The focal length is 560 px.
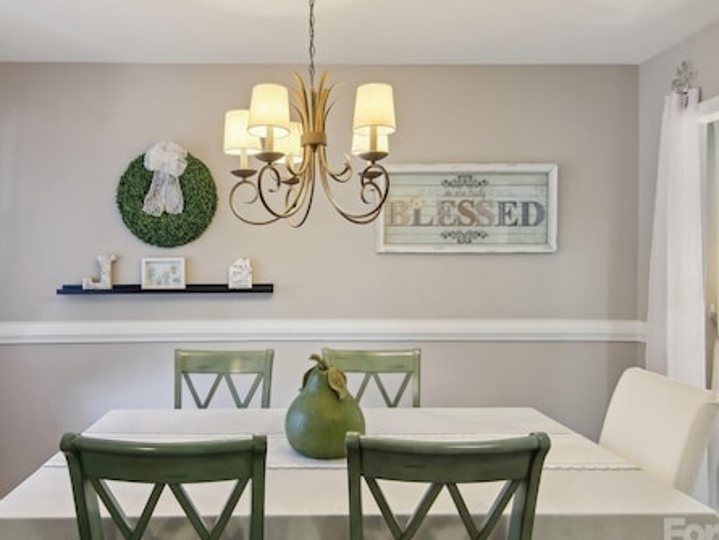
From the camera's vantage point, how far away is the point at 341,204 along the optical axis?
3.16 meters

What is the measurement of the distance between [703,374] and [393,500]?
6.91ft

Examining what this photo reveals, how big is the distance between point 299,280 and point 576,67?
1974 mm

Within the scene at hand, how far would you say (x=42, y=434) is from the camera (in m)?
3.00

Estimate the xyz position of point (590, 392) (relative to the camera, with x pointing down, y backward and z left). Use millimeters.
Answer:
(695, -3333, -1306)

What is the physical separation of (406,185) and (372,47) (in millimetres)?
753

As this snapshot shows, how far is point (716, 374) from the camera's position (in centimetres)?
299

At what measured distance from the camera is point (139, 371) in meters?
3.07

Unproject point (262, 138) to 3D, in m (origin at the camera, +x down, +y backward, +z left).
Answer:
(-0.40, -1.70, 0.30)

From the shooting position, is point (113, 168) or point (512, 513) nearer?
point (512, 513)

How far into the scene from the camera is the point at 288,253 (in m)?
3.16

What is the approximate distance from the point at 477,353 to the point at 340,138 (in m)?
1.45

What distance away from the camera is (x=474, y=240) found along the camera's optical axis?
3248 mm

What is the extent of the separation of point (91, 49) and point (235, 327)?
166 cm

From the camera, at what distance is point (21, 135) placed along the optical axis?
297 cm

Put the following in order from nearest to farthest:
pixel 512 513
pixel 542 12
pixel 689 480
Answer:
pixel 512 513 → pixel 689 480 → pixel 542 12

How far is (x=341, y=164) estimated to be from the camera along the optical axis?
10.5 feet

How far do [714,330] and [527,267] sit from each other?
0.95 metres

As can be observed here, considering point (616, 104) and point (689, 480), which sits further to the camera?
point (616, 104)

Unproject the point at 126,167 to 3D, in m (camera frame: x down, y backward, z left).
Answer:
(-0.57, -3.05, 1.30)

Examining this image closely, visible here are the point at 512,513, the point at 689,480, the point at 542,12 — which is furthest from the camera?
the point at 542,12

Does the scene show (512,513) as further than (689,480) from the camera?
No

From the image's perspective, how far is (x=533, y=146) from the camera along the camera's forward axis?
3.28 m
